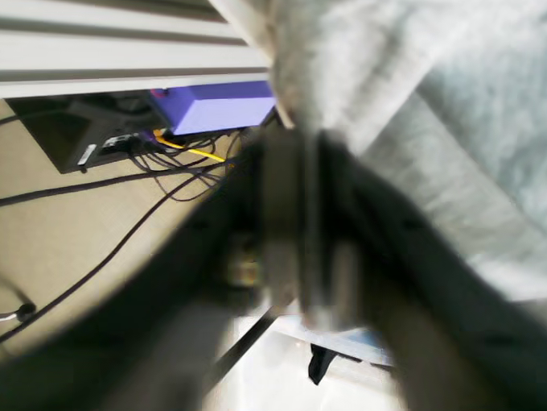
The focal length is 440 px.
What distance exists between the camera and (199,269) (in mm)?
74

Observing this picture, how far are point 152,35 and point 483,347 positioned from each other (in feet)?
0.811

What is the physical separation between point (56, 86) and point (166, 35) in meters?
0.067

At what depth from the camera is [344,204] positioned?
0.299 feet

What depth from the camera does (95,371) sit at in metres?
0.055

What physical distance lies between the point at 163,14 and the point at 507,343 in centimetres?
24.3

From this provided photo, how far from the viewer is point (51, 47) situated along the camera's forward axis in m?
0.214

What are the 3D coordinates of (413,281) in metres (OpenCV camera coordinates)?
(0.022, 0.012, 0.068)

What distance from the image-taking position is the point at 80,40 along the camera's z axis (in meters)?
0.222

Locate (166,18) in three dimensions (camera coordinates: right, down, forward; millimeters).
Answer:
(-59, -105, 247)

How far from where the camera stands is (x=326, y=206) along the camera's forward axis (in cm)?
9.7

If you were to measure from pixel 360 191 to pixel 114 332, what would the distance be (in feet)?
0.174

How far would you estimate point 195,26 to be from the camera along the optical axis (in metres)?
0.267

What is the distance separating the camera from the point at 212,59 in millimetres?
309

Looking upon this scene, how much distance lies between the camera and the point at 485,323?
0.197 ft

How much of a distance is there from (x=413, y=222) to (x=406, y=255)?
1.1 cm

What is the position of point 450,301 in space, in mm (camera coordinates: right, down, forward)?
(26, 14, 64)
